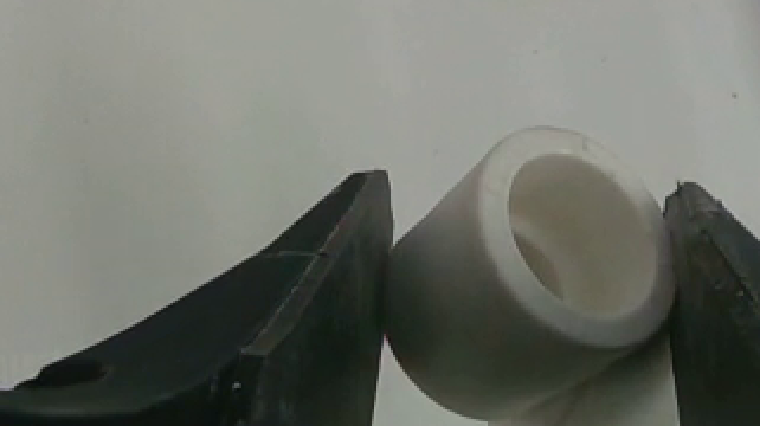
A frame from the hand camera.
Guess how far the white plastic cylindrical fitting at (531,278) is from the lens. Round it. 12 cm or so.
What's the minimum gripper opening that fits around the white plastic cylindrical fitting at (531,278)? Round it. I'd estimate 4 cm.
